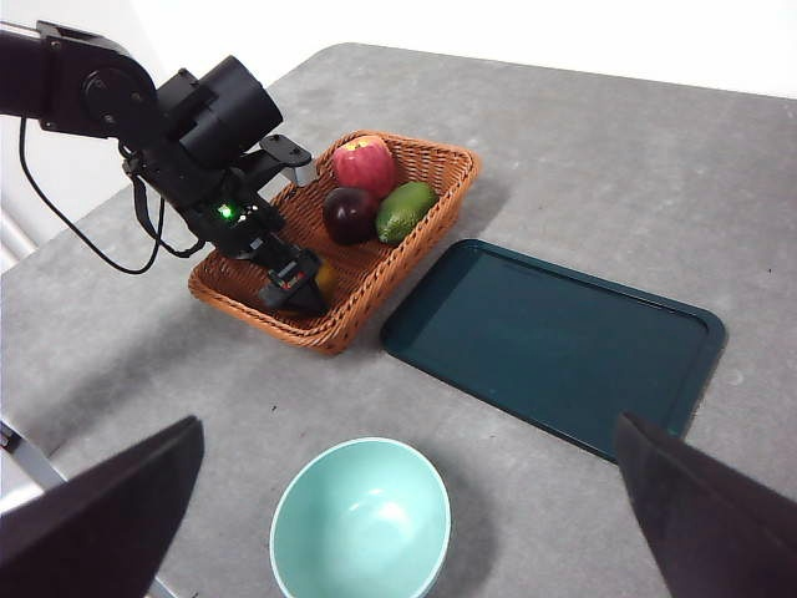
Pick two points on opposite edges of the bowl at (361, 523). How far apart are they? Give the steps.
True span ≈ 12.4 cm
Edge pixels: (273, 517), (451, 517)
Apparent span = 451 - 273 = 178 px
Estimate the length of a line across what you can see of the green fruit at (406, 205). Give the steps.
True span ≈ 7.6 cm
Edge pixels: (379, 238), (425, 183)
Apparent span = √((425 - 379)² + (238 - 183)²) = 72 px
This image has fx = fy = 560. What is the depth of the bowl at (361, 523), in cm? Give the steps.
Depth = focal length × true span / apparent span = 560 × 12.4 / 178 = 39.0 cm
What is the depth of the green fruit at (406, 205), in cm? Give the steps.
Depth = focal length × true span / apparent span = 560 × 7.6 / 72 = 59.1 cm
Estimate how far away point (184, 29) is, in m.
1.286
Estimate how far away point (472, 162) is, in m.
0.588
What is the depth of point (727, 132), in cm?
64.0
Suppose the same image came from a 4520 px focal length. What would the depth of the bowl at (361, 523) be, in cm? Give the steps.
Depth = focal length × true span / apparent span = 4520 × 12.4 / 178 = 314.9 cm
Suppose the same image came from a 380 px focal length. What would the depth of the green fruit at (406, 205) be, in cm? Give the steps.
Depth = focal length × true span / apparent span = 380 × 7.6 / 72 = 40.1 cm
